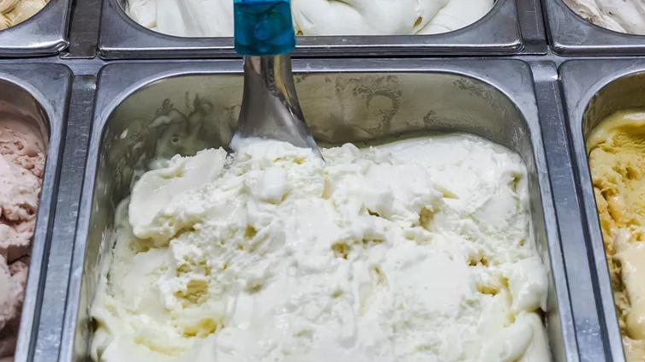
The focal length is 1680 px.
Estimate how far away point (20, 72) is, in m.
0.883
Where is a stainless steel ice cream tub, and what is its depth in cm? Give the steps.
Pixel: (332, 116)
Opposite edges: (80, 224), (553, 209)
Apparent size = sqrt((553 - 80)^2 + (224 - 209)^2) = 473 px
Actual size: about 24.7 cm
Depth = focal length * actual size / apparent size = 1680 * 24.7 / 473 = 87.7 cm
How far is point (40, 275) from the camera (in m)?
0.786
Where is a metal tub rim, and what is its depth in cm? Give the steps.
Pixel: (564, 360)
Opposite edges: (70, 278), (569, 293)
Apparent size = sqrt((569 - 70)^2 + (293 - 278)^2) = 499 px
Actual size: about 22.9 cm
Depth = focal length * actual size / apparent size = 1680 * 22.9 / 499 = 77.1 cm
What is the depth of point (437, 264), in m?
0.792
